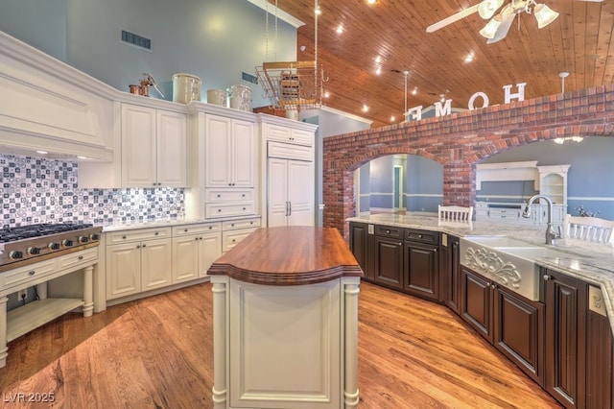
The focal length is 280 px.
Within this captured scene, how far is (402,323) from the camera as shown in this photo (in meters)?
2.76

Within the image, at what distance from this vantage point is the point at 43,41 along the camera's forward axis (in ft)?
8.73

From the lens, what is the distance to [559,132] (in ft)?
10.4

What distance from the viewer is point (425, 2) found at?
359 centimetres

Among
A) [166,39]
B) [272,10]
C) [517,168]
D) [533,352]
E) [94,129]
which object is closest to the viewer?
[533,352]

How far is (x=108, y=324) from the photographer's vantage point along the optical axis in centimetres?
267

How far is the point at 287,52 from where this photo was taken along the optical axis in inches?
204

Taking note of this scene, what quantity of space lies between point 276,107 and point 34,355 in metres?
2.86

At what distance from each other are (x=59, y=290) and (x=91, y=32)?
2.89 meters

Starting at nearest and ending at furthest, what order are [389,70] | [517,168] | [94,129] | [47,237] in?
[47,237]
[94,129]
[389,70]
[517,168]

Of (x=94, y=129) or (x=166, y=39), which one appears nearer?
(x=94, y=129)

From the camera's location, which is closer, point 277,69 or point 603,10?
point 277,69

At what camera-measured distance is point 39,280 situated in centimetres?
230

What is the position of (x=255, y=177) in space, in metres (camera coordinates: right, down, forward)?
(-0.80, -0.43, 4.39)

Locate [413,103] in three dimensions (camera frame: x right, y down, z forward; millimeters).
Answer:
(3049, -2911, 8062)

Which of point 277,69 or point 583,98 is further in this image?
point 583,98

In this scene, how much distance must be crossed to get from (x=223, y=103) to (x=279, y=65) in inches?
80.3

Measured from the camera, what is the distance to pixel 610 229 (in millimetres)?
2148

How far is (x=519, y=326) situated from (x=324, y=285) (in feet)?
5.13

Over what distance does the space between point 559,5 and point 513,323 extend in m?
3.81

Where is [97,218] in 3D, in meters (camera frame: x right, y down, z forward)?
(-2.49, 0.17, 3.34)

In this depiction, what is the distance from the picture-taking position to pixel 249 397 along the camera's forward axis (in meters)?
1.53

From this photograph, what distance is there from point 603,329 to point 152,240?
3807 mm
